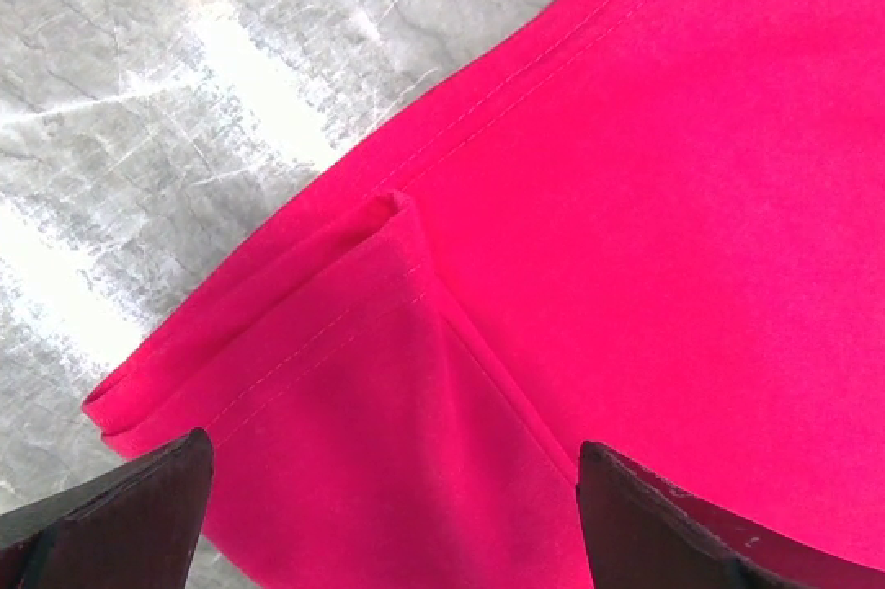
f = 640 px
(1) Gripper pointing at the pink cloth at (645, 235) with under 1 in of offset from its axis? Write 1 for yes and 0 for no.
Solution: 0
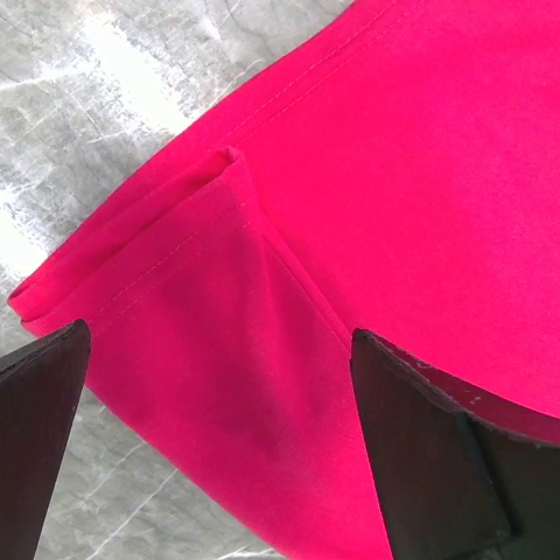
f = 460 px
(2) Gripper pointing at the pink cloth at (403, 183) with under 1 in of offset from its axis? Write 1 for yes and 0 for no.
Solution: 0
